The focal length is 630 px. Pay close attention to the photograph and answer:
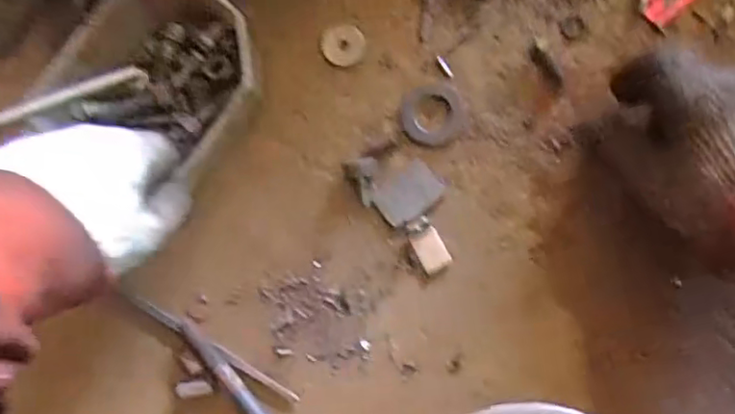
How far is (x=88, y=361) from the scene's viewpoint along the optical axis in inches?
18.44

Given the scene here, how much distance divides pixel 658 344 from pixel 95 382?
1.313ft

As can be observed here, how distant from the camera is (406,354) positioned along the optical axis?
0.436m

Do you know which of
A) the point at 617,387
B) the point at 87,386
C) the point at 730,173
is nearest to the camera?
the point at 730,173

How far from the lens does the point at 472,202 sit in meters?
0.441

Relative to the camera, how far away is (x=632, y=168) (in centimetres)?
36.5

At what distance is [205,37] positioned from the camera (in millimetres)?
453

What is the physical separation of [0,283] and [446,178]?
28.2 cm

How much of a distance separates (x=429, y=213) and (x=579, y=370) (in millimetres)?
146

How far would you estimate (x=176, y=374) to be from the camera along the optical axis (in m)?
0.448

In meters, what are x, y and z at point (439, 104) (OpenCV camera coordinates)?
(0.051, -0.073, 0.448)

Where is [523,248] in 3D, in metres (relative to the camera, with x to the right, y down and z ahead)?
(0.108, 0.029, 0.433)

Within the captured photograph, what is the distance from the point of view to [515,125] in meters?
0.439

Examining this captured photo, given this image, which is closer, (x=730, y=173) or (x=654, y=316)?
(x=730, y=173)

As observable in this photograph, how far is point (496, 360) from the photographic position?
1.404 feet

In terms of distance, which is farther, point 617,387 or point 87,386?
point 87,386

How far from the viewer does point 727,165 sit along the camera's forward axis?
0.312 meters

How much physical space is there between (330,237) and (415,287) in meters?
0.071

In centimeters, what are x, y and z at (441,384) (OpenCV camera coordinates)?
(5.1, 12.2, 43.0)

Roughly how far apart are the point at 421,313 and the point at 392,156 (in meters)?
0.113

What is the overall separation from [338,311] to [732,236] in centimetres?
25.0

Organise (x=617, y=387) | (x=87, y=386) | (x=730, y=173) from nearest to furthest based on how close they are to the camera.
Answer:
(x=730, y=173) < (x=617, y=387) < (x=87, y=386)
